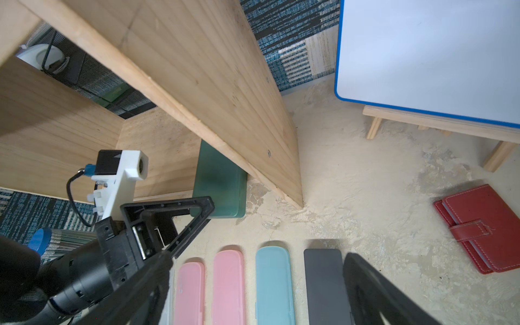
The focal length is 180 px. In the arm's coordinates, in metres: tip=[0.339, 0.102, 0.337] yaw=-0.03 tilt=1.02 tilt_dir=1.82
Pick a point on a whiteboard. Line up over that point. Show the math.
Whiteboard: pixel (428, 55)
Where the gripper would land: (325, 267)
Offset right in the picture ≈ 0.197 m
Offset up in the picture ≈ 0.244 m
Picture right, in the arm's axes = (cos(yaw), sin(yaw)) = (cos(-0.03), sin(-0.03)) = (1.000, -0.030)
Picture up, in the arm's axes = (-sin(yaw), cos(yaw)) = (0.030, 1.000)
Move = offset right × picture right + offset up × picture up = 0.197 × (1.000, -0.030) + 0.244 × (0.030, 1.000) = (0.204, 0.238) m
New position = tip + move = (0.339, 0.102) + (0.204, 0.238) = (0.543, 0.340) m
Distance to move = √(0.204² + 0.238²) = 0.313 m
Lined up already (within 0.02 m)? 0.313 ≥ 0.02, so no
